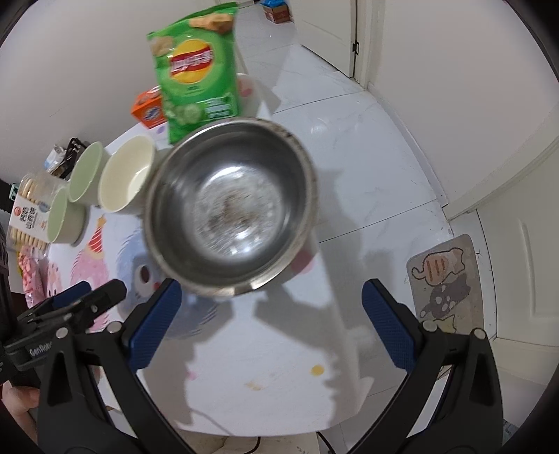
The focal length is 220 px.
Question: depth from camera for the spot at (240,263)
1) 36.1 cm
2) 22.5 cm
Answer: 2) 22.5 cm

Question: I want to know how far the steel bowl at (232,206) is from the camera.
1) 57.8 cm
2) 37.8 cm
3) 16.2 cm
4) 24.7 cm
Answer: 4) 24.7 cm

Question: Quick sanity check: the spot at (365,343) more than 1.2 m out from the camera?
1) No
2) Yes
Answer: 1) No

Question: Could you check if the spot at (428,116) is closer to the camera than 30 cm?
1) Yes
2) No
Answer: 2) No

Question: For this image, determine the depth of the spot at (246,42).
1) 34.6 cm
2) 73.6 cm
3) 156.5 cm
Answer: 3) 156.5 cm

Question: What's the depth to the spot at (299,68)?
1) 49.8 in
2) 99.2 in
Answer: 1) 49.8 in

